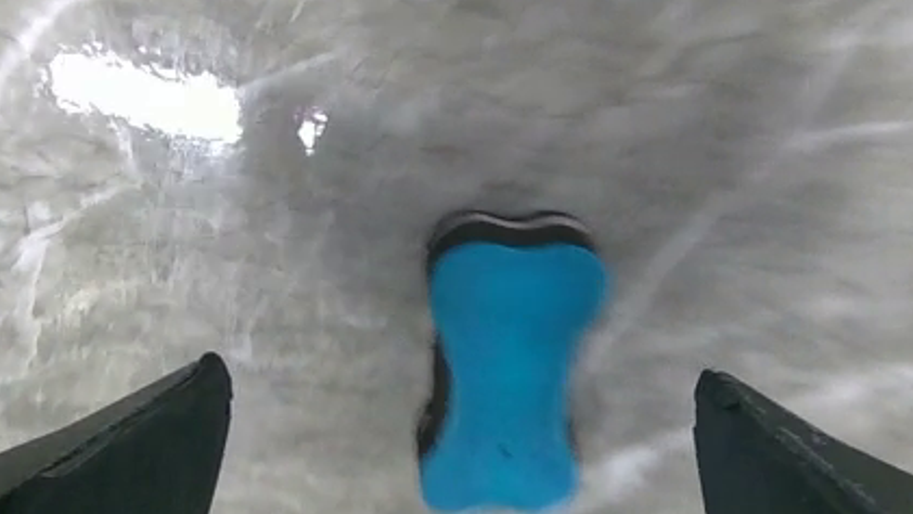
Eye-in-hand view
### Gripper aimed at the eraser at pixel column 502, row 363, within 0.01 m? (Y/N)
N

